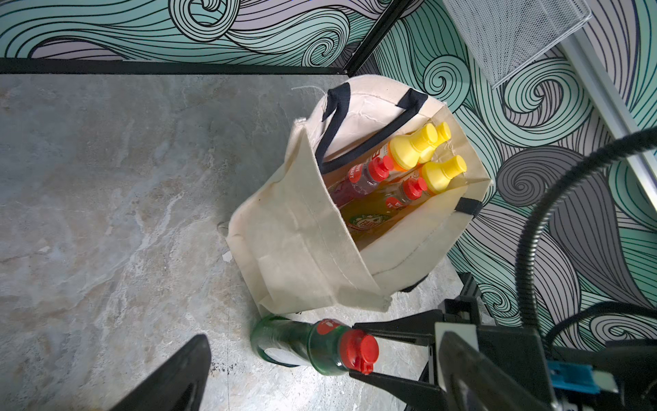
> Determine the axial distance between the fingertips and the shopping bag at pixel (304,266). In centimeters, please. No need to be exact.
12 cm
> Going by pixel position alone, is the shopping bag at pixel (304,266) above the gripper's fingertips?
yes
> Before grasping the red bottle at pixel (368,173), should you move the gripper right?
yes
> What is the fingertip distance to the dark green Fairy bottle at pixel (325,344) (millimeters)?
152 mm
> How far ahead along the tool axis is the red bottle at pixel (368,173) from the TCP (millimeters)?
244 mm
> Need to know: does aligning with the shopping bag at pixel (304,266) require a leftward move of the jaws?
yes
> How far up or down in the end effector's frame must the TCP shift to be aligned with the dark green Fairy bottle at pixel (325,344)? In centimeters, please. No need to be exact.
13 cm down
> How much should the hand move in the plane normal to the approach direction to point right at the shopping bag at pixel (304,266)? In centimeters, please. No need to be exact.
2 cm left, 6 cm down
